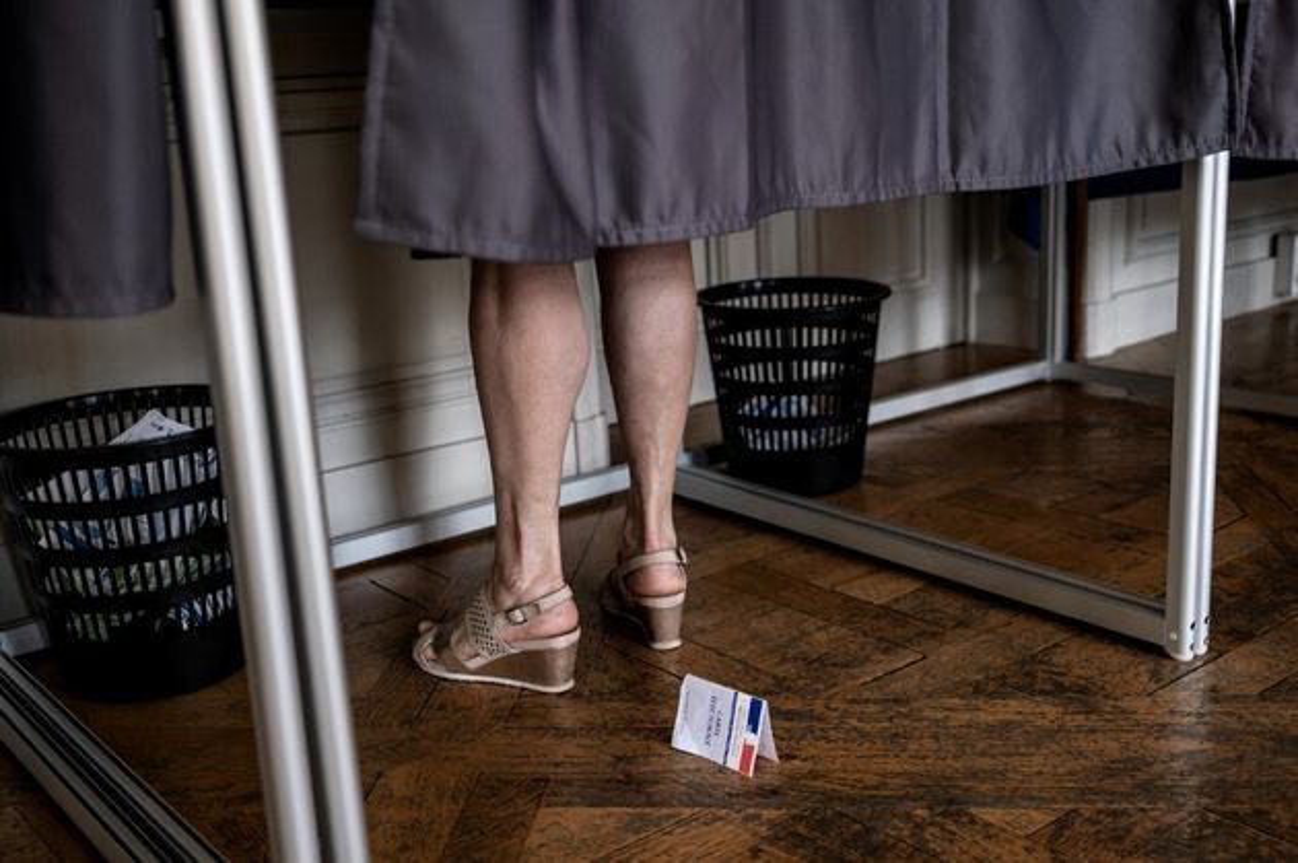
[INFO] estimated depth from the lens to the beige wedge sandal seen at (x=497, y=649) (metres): 2.2
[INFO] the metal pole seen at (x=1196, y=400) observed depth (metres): 2.2
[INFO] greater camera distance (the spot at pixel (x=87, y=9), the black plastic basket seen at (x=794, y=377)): black plastic basket seen at (x=794, y=377)
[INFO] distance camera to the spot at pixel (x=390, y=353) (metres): 2.8
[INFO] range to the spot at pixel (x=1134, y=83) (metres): 2.1
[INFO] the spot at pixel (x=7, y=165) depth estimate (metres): 1.6
